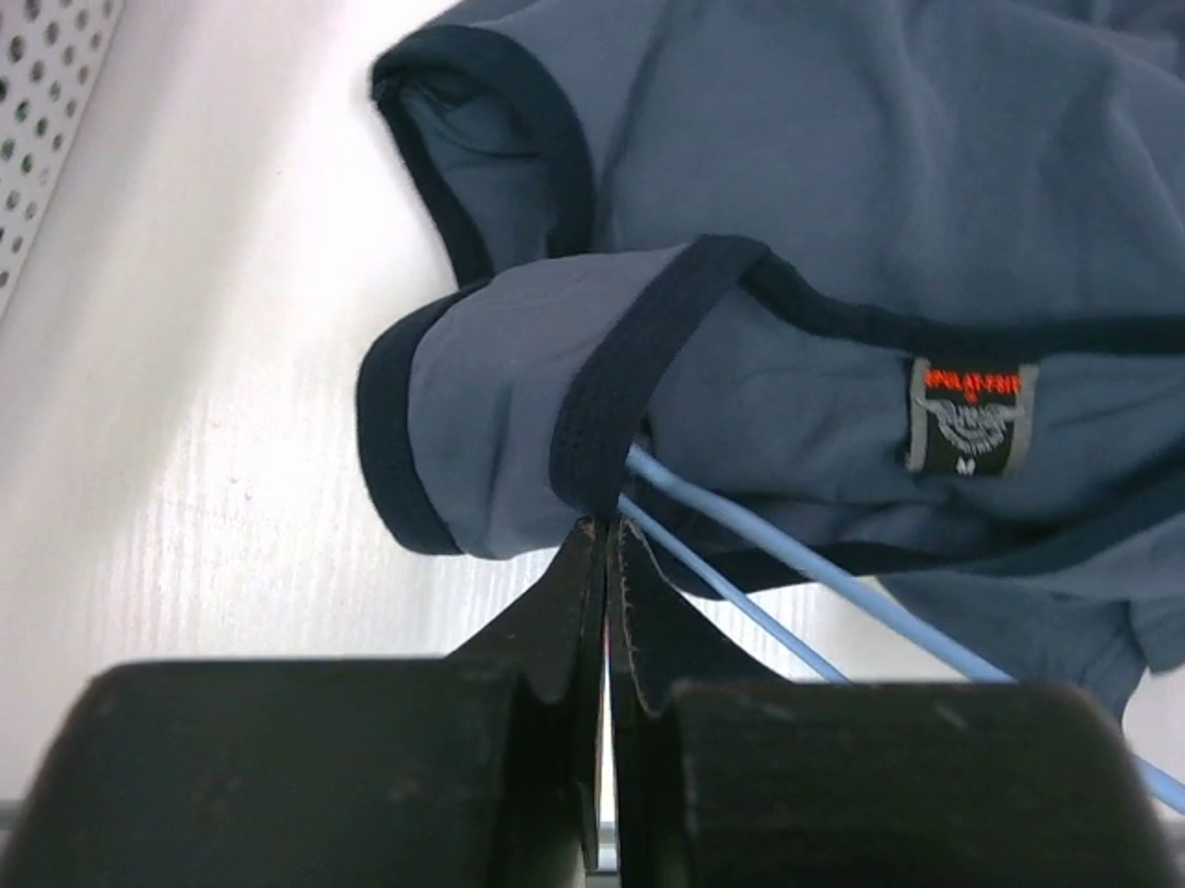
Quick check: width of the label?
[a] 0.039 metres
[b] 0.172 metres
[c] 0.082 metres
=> [a]
